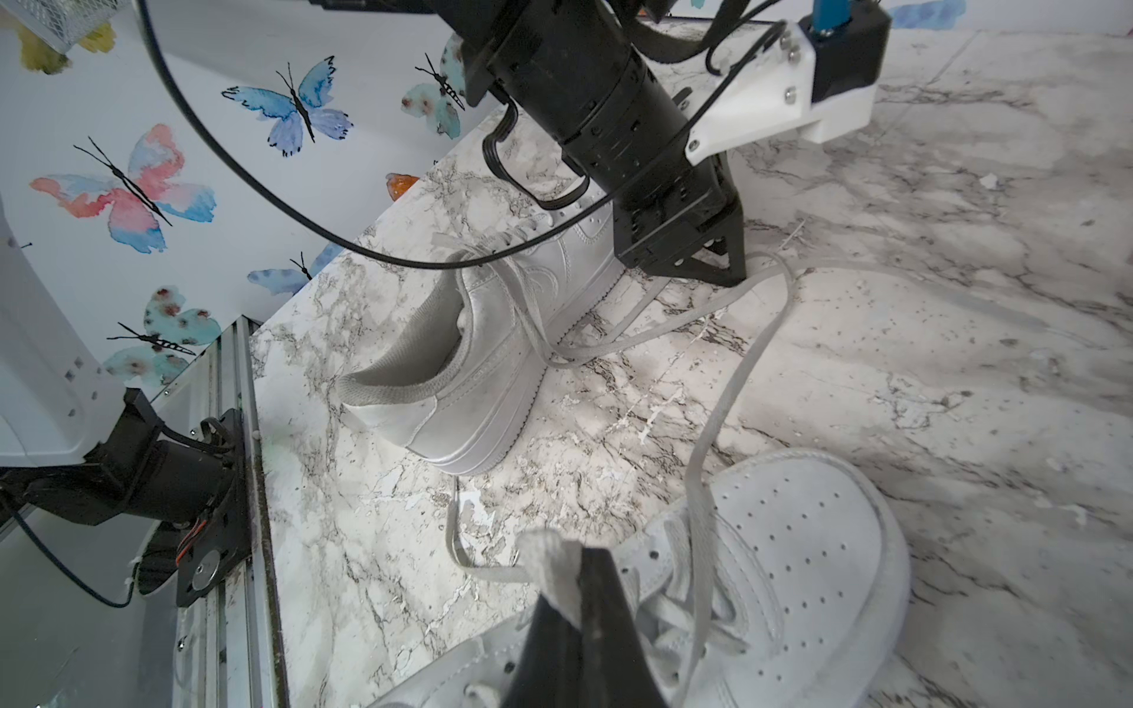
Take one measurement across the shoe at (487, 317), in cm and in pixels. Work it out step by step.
Actual size: about 10.3 cm
Opposite edges: (442, 273), (544, 373)
Size in pixels = sqrt((544 - 442)^2 + (373 - 273)^2) = 143 px
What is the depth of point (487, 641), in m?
0.144
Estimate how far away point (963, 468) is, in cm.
19.0
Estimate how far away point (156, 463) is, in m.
0.351
